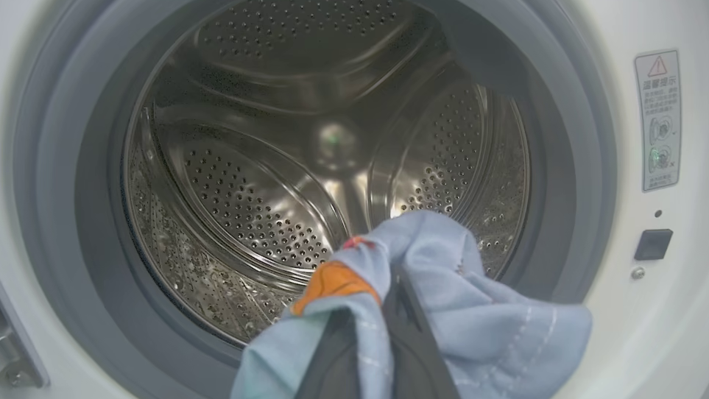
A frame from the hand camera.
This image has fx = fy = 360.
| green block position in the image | can't see any green block |
| steel drum pixel | [269, 176] |
